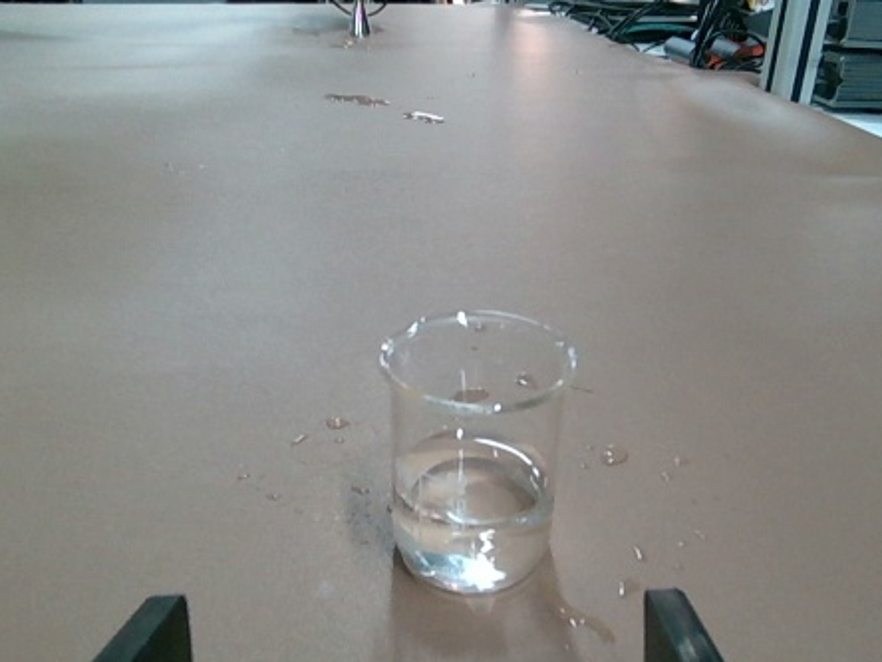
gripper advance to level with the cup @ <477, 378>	2.9 inches
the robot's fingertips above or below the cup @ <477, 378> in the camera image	Below
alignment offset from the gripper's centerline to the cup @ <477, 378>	Right: 0.5 inches and up: 1.3 inches
